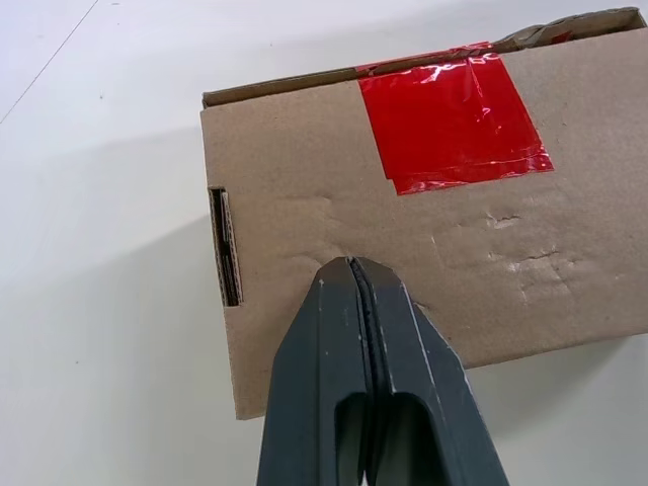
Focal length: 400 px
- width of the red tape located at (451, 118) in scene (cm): 4.5
